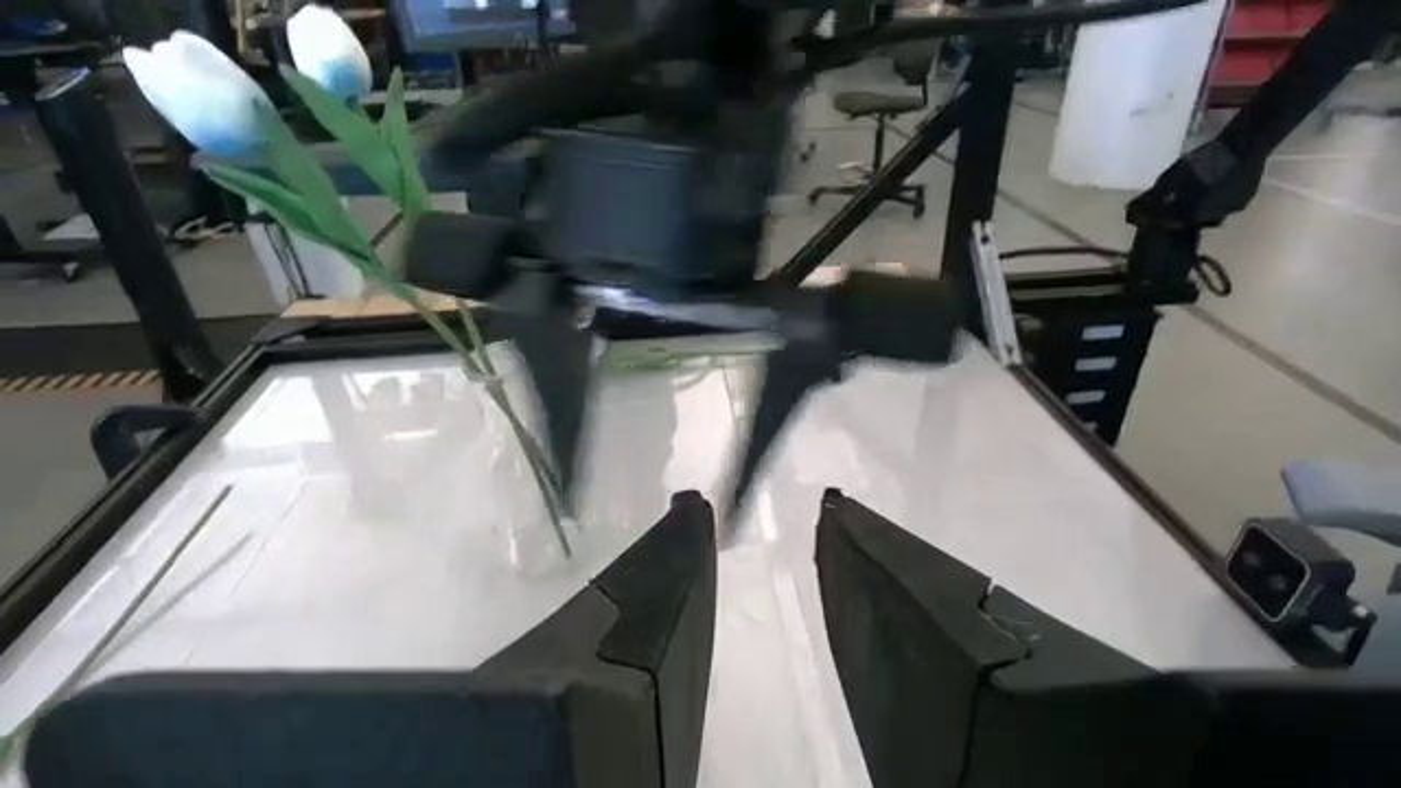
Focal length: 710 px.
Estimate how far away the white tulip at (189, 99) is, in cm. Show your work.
Actual size: about 3.5 cm
Endpoints: (168, 123), (226, 57)
Apparent size = sqrt((226 - 168)^2 + (123 - 57)^2) = 88 px
Distance = focal length * actual size / apparent size = 710 * 3.5 / 88 = 28.2 cm
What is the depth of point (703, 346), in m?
0.72
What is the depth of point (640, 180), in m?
0.17
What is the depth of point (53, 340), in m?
2.75
